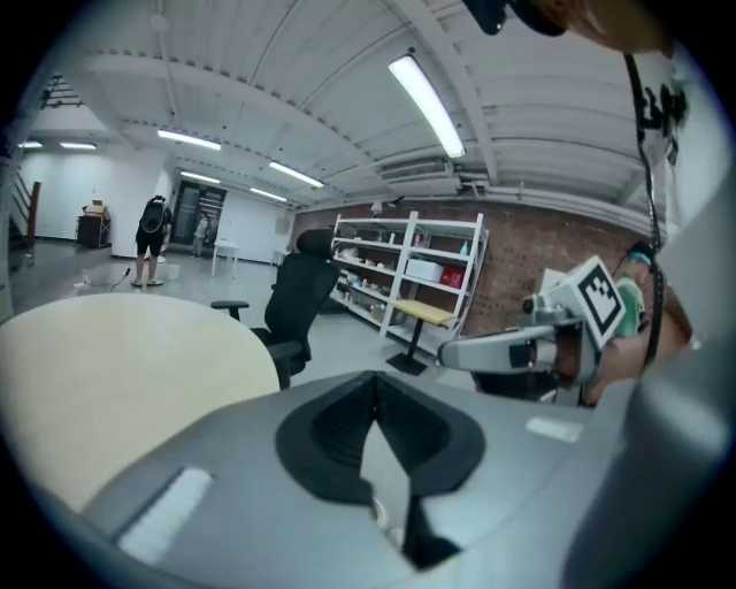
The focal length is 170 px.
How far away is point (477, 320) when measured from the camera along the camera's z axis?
7.353ft

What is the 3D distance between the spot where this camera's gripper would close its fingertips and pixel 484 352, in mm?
82

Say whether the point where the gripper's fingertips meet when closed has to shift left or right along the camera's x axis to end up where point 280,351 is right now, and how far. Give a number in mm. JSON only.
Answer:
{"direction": "left", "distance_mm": 366}

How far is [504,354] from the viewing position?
10.4 cm

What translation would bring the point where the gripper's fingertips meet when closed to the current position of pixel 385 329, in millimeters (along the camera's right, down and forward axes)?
(259, 622, 2449)

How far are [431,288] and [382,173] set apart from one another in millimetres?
2100

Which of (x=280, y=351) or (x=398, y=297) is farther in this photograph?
(x=398, y=297)

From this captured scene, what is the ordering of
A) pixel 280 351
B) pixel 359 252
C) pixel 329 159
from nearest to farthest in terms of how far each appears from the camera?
pixel 280 351 → pixel 329 159 → pixel 359 252

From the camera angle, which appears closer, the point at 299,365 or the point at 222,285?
the point at 299,365

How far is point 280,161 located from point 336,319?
11.674ft

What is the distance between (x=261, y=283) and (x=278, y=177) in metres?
2.81

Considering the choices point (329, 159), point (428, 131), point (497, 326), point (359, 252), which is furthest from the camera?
point (359, 252)

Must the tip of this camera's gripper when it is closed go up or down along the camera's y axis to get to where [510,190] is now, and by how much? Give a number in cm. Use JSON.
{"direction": "up", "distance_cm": 124.4}

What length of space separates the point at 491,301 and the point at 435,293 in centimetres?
86.7

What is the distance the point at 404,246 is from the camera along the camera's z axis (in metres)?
2.45

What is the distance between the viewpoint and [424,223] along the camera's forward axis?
2.31 metres

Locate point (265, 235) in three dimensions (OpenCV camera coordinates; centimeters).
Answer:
(-368.3, -178.3, 551.8)

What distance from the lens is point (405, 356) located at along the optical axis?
2.06m

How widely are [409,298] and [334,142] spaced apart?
2766 millimetres

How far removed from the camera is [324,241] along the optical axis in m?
0.94

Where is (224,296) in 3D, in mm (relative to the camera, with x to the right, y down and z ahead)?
(-2417, 189, 2422)

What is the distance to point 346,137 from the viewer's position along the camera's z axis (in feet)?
6.86

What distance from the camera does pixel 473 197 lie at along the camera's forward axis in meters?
2.22

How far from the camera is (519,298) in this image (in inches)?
73.59

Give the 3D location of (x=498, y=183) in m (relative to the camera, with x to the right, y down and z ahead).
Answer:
(2.003, -1.565, 2.055)

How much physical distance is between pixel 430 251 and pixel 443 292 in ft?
2.57

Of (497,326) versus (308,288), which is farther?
(497,326)
